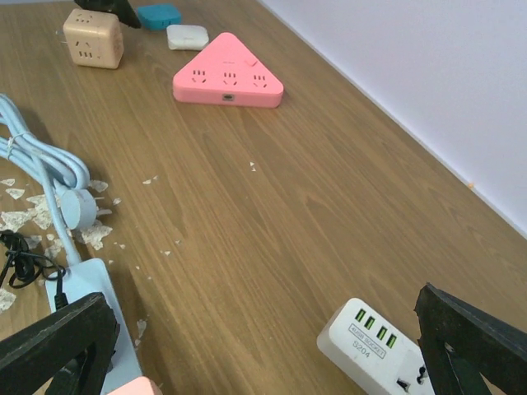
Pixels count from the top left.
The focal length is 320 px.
side-to-side offset of the white power strip at (380, 358) from fingertips
Roughly is fine. Reply in plain English.

For the fingers to line up with the white power strip at (380, 358), the hand should shift 4in right.

Going 9.5in along the direction the fingers point: short of the white power strip at (380, 358) still?

No.

